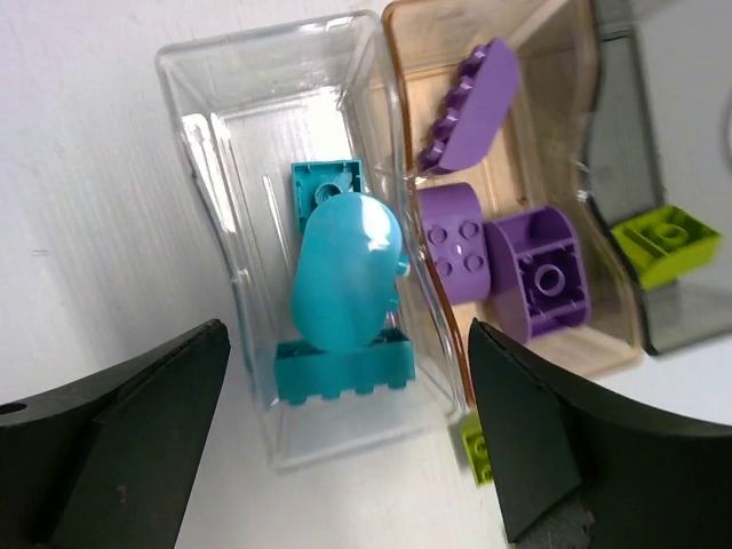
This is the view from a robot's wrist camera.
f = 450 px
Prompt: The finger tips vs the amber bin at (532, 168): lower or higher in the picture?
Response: In the picture, the finger tips appear lower than the amber bin at (532, 168).

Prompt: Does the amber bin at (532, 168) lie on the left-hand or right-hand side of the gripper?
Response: Right, that's it.

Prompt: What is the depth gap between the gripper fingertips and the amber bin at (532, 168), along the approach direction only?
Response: Something like 11.0 cm.

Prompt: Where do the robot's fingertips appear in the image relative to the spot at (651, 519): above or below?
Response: The robot's fingertips appear above the spot at (651, 519) in the image.

